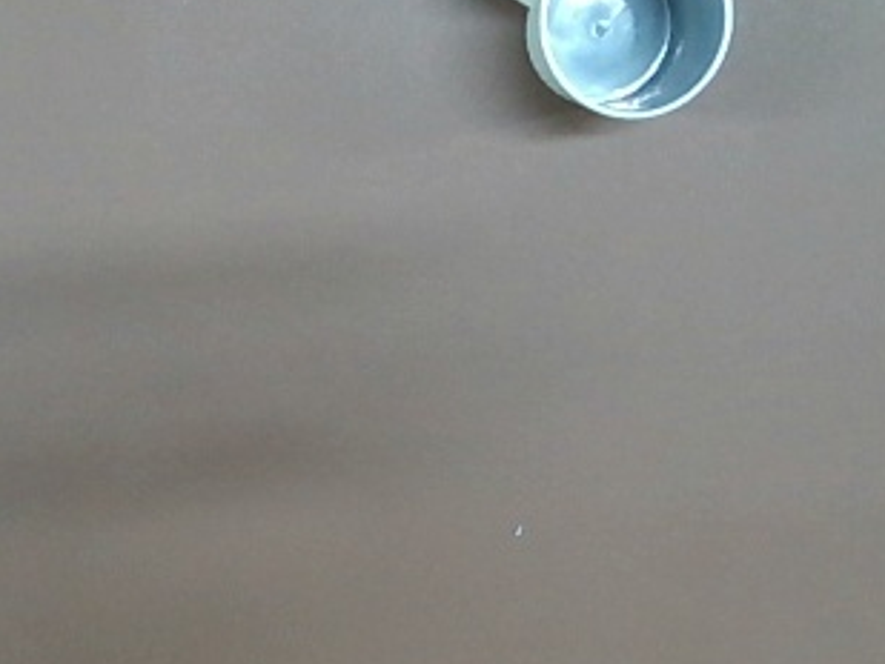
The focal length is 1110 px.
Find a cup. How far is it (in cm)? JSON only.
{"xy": [628, 35], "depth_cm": 55.6}
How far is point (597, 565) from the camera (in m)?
0.637
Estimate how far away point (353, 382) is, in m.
0.615
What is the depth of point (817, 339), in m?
0.596
